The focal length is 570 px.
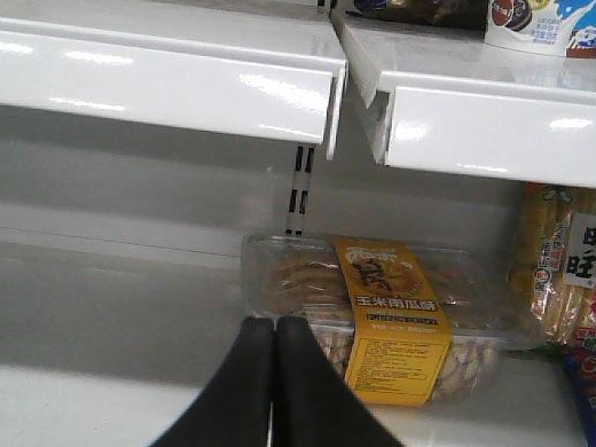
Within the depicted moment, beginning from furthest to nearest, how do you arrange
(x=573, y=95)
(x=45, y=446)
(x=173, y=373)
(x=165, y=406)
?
(x=173, y=373), (x=165, y=406), (x=45, y=446), (x=573, y=95)

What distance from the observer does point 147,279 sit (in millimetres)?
619

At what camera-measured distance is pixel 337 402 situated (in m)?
0.08

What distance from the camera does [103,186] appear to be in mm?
620

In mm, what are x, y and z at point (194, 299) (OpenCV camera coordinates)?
(-110, 81, 596)

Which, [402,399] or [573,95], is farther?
[402,399]

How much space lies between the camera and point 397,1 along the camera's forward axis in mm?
428

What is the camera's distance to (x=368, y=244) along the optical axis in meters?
0.55

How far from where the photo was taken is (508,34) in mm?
333

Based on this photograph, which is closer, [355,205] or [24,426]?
[24,426]

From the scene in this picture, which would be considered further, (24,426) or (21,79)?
(24,426)

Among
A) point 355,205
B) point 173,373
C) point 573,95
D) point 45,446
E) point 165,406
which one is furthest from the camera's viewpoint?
point 355,205

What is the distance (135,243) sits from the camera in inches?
25.44

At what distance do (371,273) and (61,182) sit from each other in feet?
1.18

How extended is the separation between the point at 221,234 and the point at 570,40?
41.4 centimetres

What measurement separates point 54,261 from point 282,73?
0.50 m

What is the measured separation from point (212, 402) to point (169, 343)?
18.32 inches

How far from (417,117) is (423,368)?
0.29 metres

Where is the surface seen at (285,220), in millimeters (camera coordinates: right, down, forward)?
(-14, -3, 633)

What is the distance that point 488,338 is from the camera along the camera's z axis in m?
0.44

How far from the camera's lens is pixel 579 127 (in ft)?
0.67

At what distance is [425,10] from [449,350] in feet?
0.85

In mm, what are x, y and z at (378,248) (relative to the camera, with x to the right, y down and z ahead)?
(77, 24, 543)
